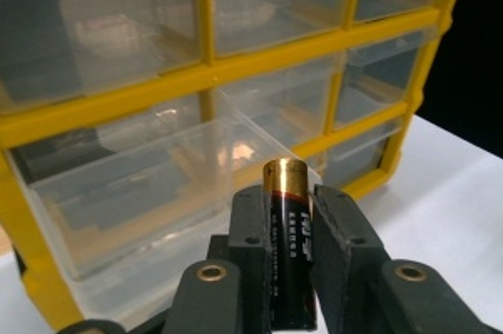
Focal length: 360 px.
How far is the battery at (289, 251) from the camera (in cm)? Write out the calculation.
True size: about 4.3 cm
Edge pixels: (286, 159), (293, 329)
Size in pixels = sqrt((293 - 286)^2 + (329 - 159)^2) = 170 px
Distance = focal length * true size / size in pixels = 360 * 4.3 / 170 = 9.1 cm
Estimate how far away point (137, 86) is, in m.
0.197
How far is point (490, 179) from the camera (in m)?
0.487
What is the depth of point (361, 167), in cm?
43.6
